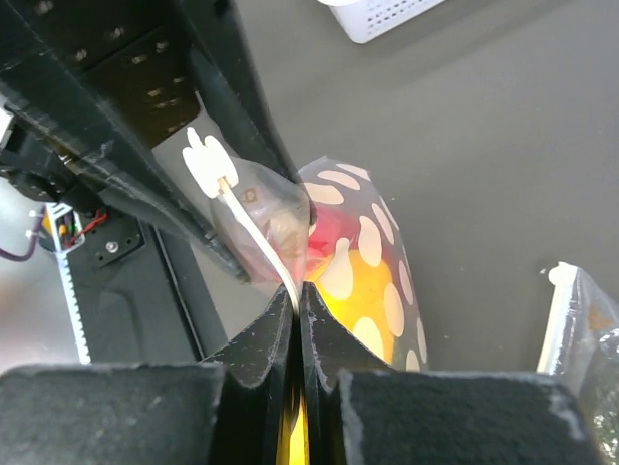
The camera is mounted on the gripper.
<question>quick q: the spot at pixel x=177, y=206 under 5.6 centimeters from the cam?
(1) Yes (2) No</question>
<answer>(2)</answer>
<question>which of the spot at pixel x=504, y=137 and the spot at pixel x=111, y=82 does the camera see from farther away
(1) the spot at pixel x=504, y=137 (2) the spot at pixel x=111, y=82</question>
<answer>(1)</answer>
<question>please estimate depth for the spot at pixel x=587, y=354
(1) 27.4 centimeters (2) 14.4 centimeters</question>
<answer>(1)</answer>
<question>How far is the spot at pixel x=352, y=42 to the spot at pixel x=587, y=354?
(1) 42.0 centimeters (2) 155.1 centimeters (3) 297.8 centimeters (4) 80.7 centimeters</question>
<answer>(1)</answer>
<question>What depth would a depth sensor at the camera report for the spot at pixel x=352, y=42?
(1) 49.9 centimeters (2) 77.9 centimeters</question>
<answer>(1)</answer>
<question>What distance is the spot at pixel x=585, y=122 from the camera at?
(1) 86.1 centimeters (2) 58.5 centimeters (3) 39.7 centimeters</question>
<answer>(3)</answer>
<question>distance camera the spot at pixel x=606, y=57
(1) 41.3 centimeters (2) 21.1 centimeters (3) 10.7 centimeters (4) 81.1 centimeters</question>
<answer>(1)</answer>
